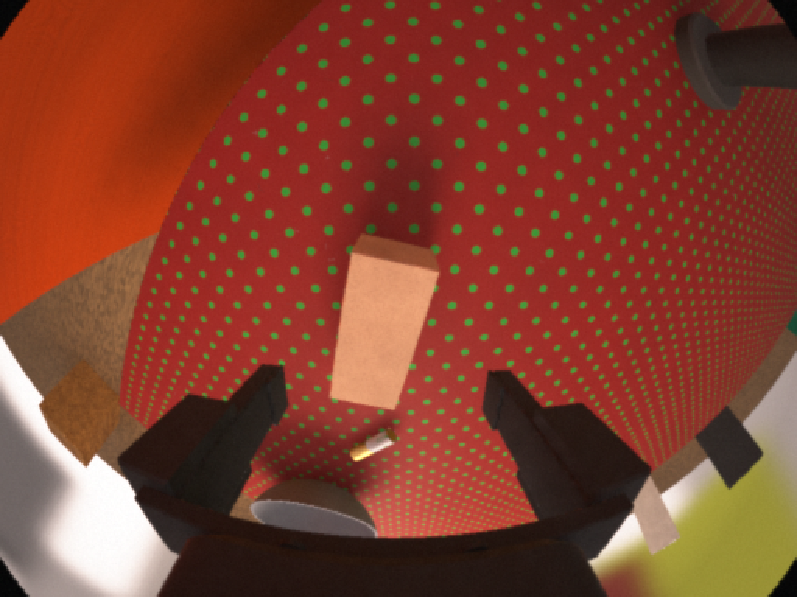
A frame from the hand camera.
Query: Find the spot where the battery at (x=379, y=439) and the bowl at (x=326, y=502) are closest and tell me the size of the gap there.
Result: roughly 6.1 cm
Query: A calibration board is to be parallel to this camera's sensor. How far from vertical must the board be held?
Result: roughly 64 degrees
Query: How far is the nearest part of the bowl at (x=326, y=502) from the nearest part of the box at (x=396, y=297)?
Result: roughly 15.6 cm
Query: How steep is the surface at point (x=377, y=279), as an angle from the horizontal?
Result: roughly 0 degrees
